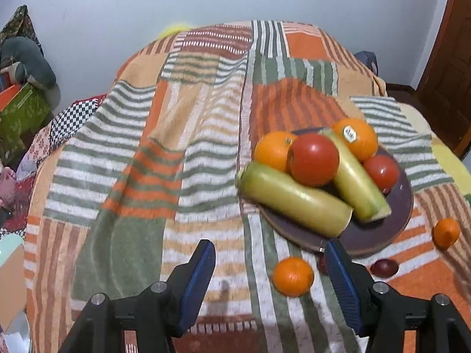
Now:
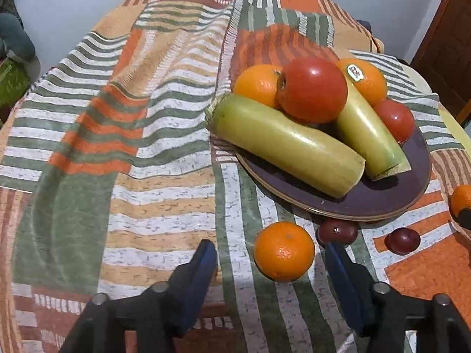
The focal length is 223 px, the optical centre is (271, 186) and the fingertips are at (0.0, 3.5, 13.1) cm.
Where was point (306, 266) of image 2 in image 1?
[308, 286]
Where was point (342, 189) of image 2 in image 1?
[335, 232]
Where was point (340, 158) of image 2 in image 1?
[333, 211]
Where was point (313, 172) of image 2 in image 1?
[314, 221]
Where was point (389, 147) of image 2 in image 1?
[373, 197]
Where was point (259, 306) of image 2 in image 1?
[276, 314]
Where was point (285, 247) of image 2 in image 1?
[293, 273]
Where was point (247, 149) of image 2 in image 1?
[266, 205]
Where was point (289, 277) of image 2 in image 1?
[296, 294]
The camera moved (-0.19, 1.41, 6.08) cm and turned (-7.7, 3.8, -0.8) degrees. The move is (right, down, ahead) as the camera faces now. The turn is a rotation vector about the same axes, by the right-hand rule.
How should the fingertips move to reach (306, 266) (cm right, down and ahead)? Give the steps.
Match in image 1: (308, 286)
Lens distortion: too large to triangulate
Depth ≈ 11.4 cm
Right of the camera ≈ 1.9 cm
Down from the camera ≈ 4.3 cm
Offset = (right, down, depth) - fingertips = (1.9, 4.3, 11.4) - (0.0, 3.5, 13.1) = (1.9, 0.8, -1.7) cm
Would the fingertips close on that exact spot? yes
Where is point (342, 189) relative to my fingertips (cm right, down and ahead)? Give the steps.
Match in image 1: (335, 232)
Lens distortion: small
With the camera's turn undone = (335, 232) rotated by (7.7, -3.8, 0.8) degrees = (318, 202)
Parallax in x = 318 - 342 = -24 px
Pixels from centre = 318 - 271 = 47 px
Depth = (focal length × move right - pixels from centre × move ahead) / parallax = (223 × (-0.19) - 47 × 6.08) / (-24) = (-42.37 - 285.76) / (-24) = -328.13 / (-24) = 13.7 cm
Right of the camera ≈ 4.6 cm
Down from the camera ≈ 0.2 cm
Offset = (right, down, depth) - fingertips = (4.6, 0.2, 13.7) - (0.0, 3.5, 13.1) = (4.6, -3.3, 0.6) cm
Would the fingertips close on that exact spot? no
